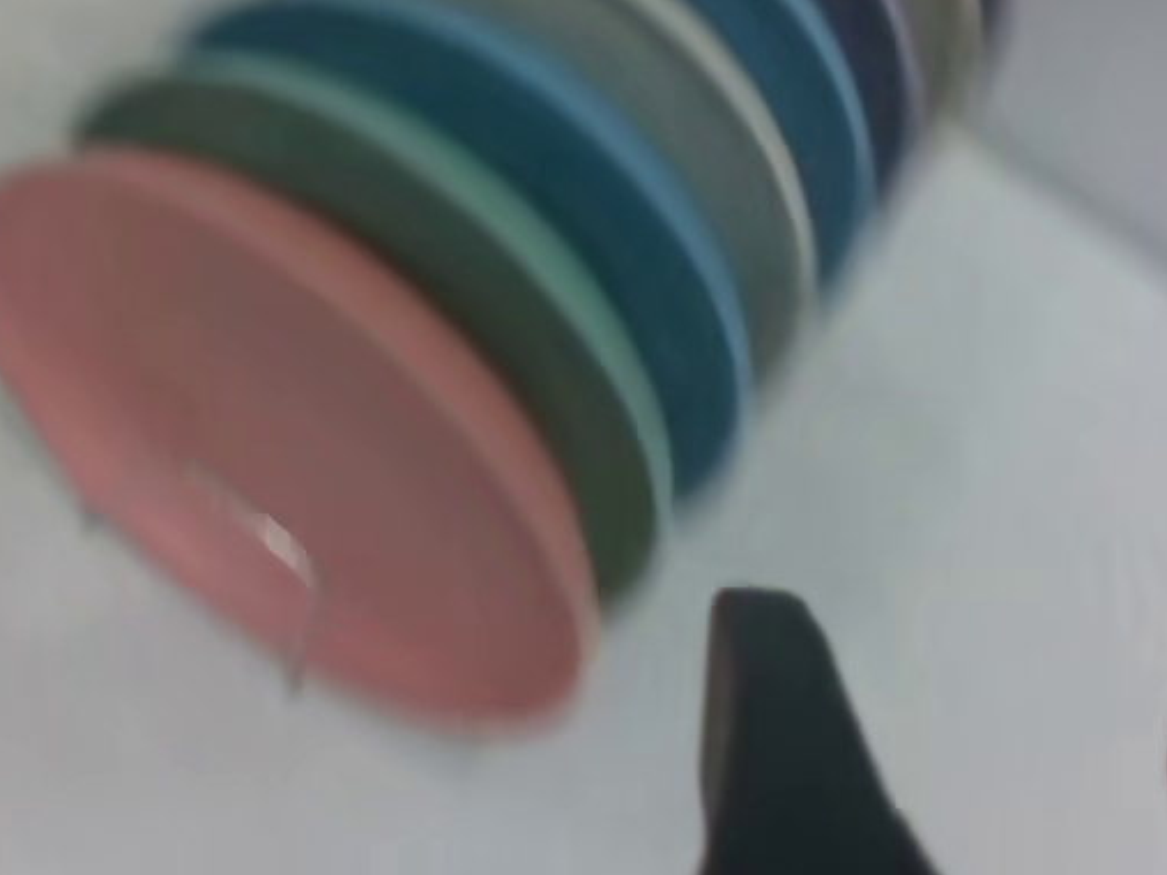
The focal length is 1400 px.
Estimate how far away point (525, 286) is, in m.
0.299
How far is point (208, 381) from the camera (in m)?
0.390
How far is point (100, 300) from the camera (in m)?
0.387
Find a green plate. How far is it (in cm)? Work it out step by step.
Position in the image: (261, 116)
Edge pixels: (182, 67), (671, 490)
Size in pixels = √((671 - 182)² + (490 - 67)²) = 647 px
True size ≈ 15.3 cm
Distance from the camera = focal length × true size / size in pixels = 1400 × 15.3 / 647 = 33.1 cm
